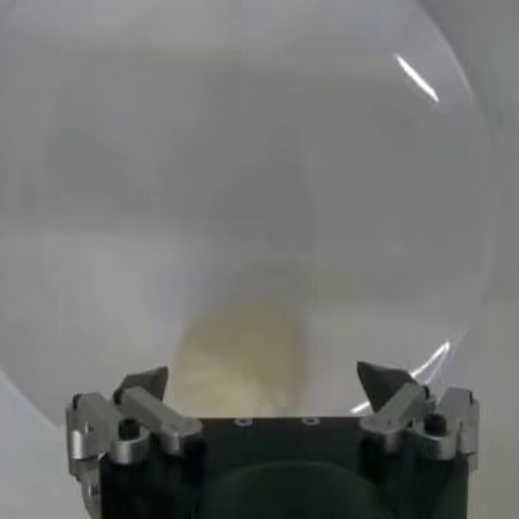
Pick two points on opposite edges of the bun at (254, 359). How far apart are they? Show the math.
Actual span: about 8.1 cm
Opposite edges: (174, 359), (303, 359)
Apparent span = 303 - 174 = 129 px
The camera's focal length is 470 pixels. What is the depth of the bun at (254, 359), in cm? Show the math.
Depth = focal length * actual span / apparent span = 470 * 8.1 / 129 = 29.5 cm
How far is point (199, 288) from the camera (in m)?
0.28
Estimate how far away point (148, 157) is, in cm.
27.0
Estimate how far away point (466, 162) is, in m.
0.28
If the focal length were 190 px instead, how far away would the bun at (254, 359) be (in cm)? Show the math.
Depth = focal length * actual span / apparent span = 190 * 8.1 / 129 = 11.9 cm
